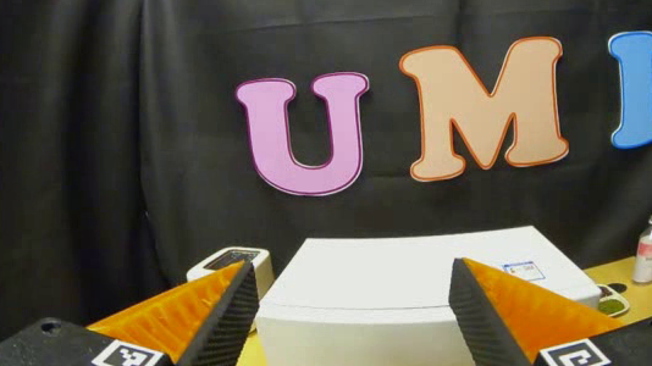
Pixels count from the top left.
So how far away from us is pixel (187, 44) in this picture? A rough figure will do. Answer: Pixel (187, 44) sits about 84 centimetres away.
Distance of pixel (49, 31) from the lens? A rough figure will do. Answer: Somewhere near 62 centimetres.
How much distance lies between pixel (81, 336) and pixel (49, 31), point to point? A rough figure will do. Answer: About 84 centimetres, straight-line.
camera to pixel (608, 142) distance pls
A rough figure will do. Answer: 69 centimetres, roughly.
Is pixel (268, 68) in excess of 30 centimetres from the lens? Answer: Yes
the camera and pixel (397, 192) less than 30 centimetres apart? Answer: No
